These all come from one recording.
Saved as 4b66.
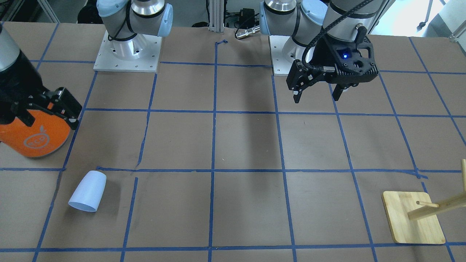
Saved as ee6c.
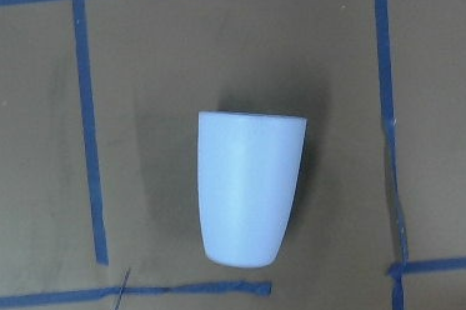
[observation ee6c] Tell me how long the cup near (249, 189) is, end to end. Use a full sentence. The longest side of the cup near (249, 189) is approximately 10.8 cm.
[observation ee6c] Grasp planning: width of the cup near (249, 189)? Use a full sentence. The cup near (249, 189) is approximately 7.0 cm in width.
